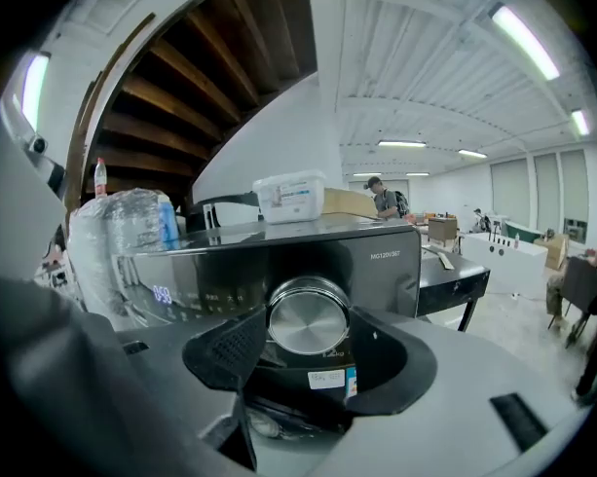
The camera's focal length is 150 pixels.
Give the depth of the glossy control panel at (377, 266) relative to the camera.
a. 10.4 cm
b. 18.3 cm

a. 10.4 cm

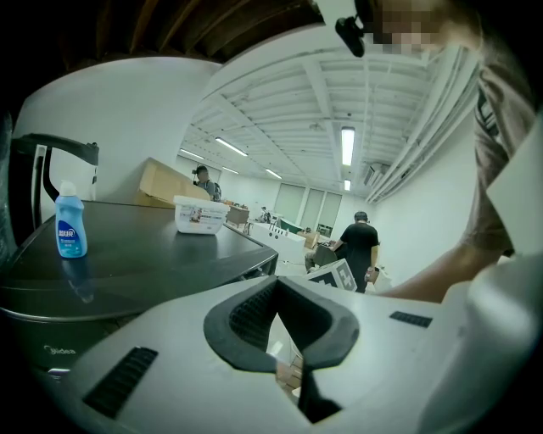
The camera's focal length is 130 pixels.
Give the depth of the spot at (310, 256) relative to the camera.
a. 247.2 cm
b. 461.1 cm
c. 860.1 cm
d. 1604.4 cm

a. 247.2 cm

